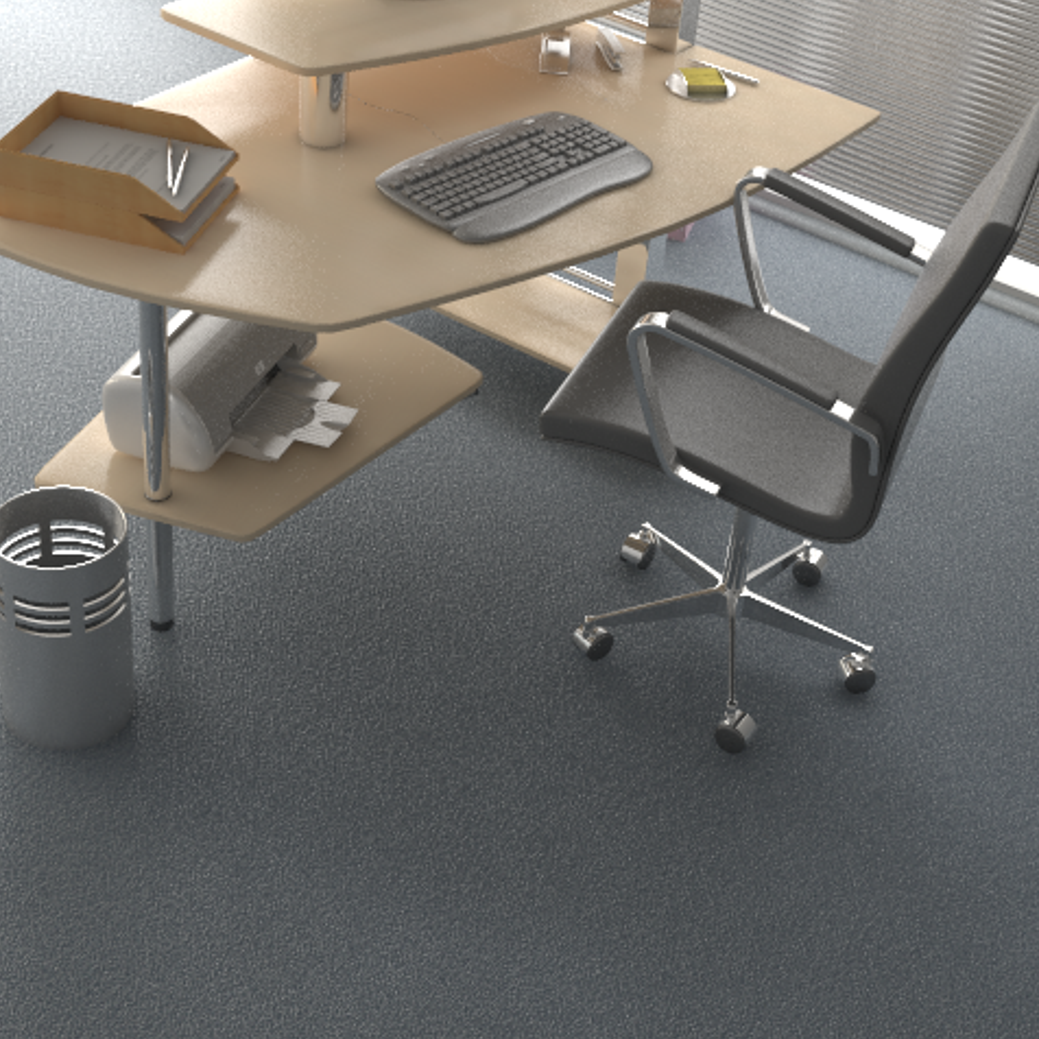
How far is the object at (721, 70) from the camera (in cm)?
369.7
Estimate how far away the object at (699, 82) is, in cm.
363.2
